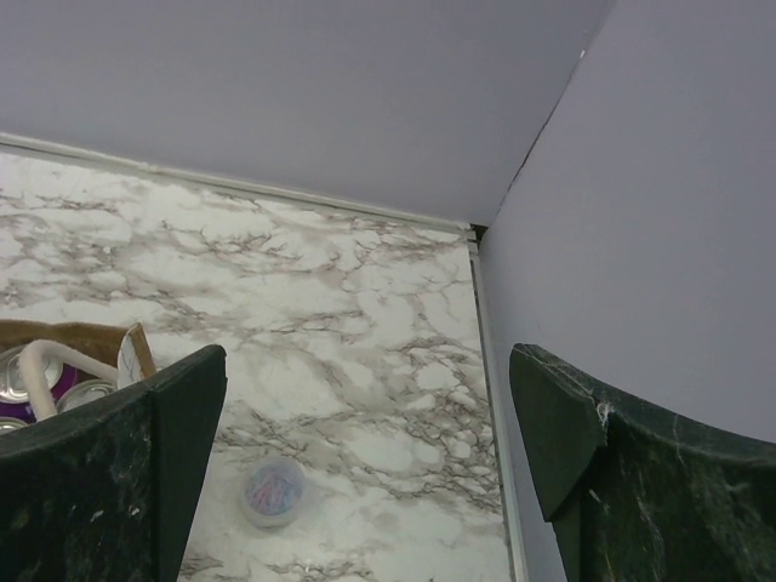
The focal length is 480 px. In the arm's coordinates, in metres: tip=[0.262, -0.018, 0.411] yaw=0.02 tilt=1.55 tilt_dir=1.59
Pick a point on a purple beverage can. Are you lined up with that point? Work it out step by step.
Purple beverage can: pixel (61, 375)
Spot straight below the gripper: (281, 567)
Gap right in the image: about -0.206 m
Gap up in the image: about 0.119 m
Image right, in the arm's axes = (cos(yaw), sin(yaw)) = (cos(0.02), sin(0.02)) = (1.000, 0.020)
Image up, in the arm's axes = (-sin(yaw), cos(yaw)) = (-0.020, 1.000)
Move = gap right * image right + gap up * image up = -0.206 * (1.000, 0.020) + 0.119 * (-0.020, 1.000) = (-0.208, 0.115) m
Goal = tip + move = (0.262, -0.018) + (-0.208, 0.115) = (0.054, 0.097) m
Length of the move = sqrt((-0.208)^2 + 0.115^2) = 0.238 m
Lined up (within 0.02 m)? 0.238 >= 0.02, so no
